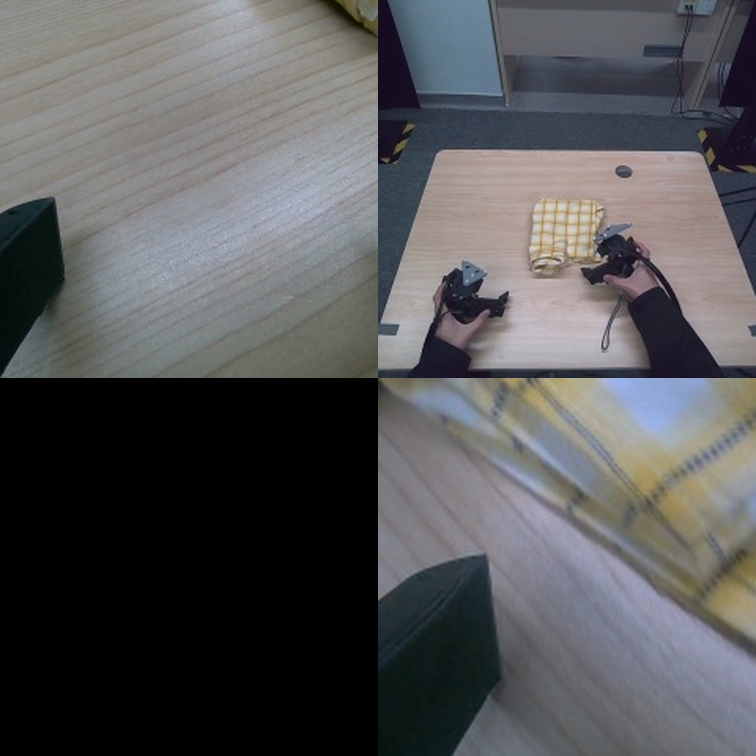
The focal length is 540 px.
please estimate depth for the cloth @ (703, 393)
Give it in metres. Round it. 0.08 metres
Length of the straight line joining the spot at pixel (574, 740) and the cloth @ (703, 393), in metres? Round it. 0.06 metres
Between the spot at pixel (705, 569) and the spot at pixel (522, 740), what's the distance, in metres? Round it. 0.04 metres
